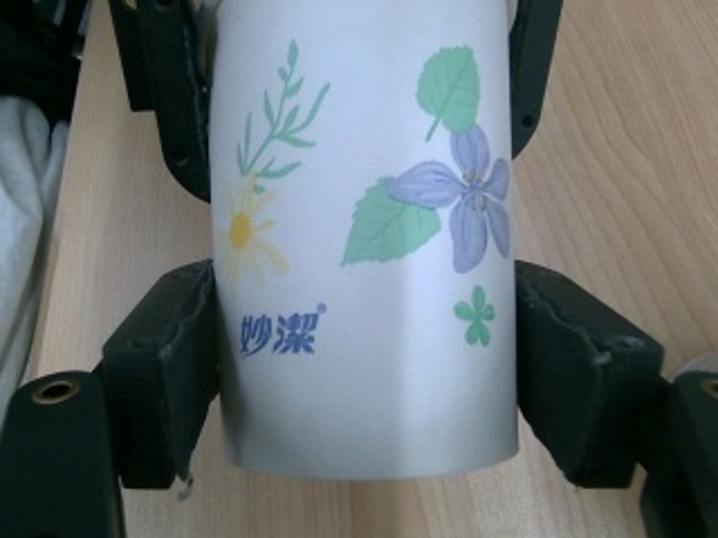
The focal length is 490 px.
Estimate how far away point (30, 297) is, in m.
0.193
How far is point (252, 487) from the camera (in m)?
0.163
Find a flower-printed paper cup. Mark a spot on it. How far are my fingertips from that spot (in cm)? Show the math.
Where the fingertips would meet: at (356, 297), depth ≈ 11.2 cm
Flower-printed paper cup: at (360, 122), depth ≈ 6.6 cm
Ahead = object depth - fingertip depth = 6.6 - 11.2 = -4.6 cm
Right of the fingertips ≈ -0.3 cm
Down from the fingertips ≈ -2.6 cm
Distance = √(ahead² + right² + down²) = √((-4.6)² + (-0.3)² + (-2.6)²) = 5.3 cm
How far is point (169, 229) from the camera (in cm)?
20.9
